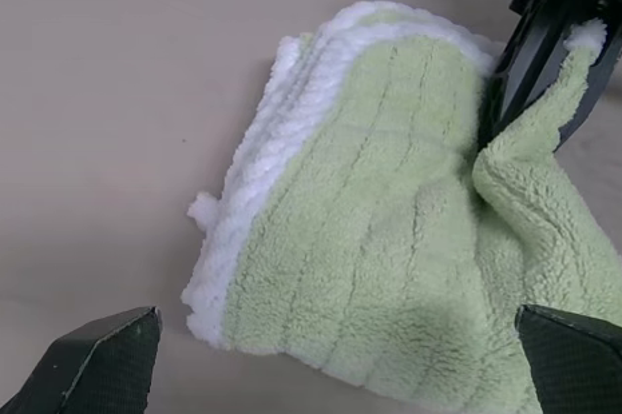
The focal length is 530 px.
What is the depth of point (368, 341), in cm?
13.9
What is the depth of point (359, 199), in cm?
15.0
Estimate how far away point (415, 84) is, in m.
0.186
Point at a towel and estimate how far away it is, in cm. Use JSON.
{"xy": [376, 250], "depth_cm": 14.1}
